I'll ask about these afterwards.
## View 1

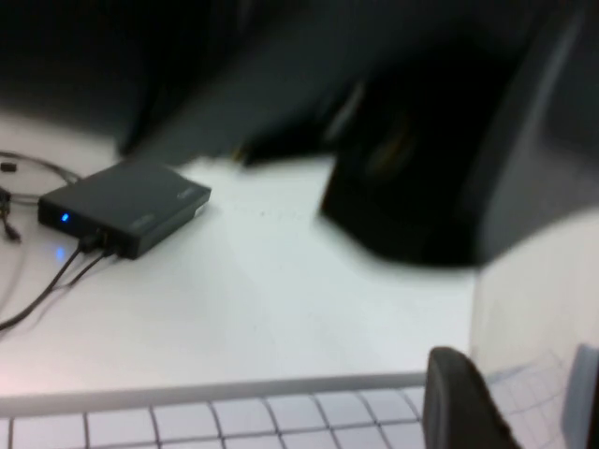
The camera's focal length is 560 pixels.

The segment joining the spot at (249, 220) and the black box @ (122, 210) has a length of 179 mm.
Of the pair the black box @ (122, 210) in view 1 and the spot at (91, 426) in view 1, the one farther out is the black box @ (122, 210) in view 1.
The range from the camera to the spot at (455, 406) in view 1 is 88 mm.
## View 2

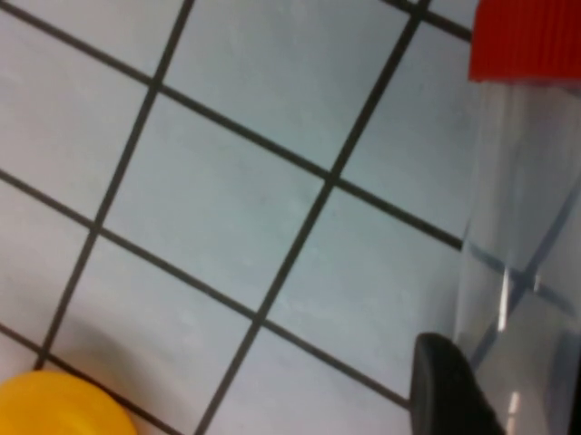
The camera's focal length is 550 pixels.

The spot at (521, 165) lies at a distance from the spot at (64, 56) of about 123 mm.
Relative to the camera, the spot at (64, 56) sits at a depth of 151 mm.
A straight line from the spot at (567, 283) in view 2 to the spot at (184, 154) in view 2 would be 103 mm long.
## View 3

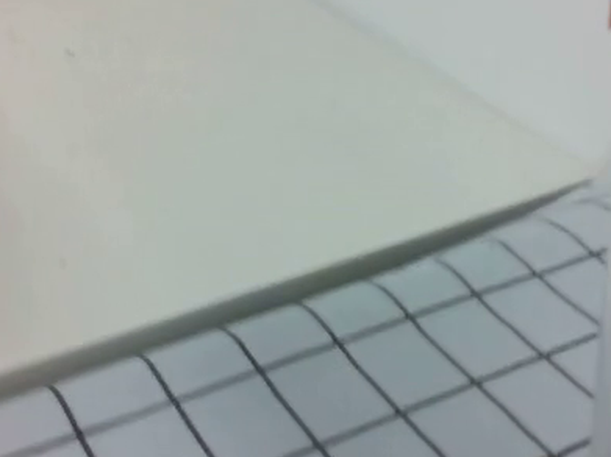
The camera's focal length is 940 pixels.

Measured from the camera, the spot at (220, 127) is 600 mm away.
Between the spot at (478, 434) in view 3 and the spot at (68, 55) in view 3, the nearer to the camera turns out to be the spot at (478, 434) in view 3.
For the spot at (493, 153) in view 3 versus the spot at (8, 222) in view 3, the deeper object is the spot at (493, 153) in view 3.
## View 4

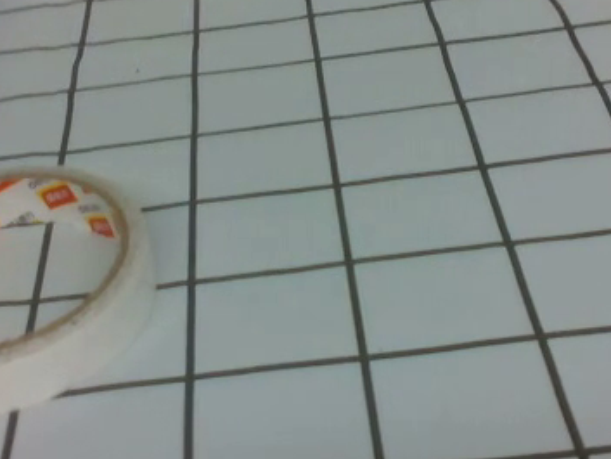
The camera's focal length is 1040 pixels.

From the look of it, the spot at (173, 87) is 412 mm from the camera.
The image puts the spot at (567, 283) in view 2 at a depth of 135 mm.
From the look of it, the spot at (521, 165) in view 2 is 134 mm from the camera.
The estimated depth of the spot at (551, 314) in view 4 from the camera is 299 mm.
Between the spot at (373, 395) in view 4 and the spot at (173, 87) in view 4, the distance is 180 mm.
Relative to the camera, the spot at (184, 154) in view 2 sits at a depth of 149 mm.
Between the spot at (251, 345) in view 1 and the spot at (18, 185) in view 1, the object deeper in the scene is the spot at (18, 185) in view 1.
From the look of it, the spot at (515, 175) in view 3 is 573 mm from the camera.
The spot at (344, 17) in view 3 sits 763 mm from the camera.
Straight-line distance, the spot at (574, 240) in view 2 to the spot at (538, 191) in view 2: 15 mm.
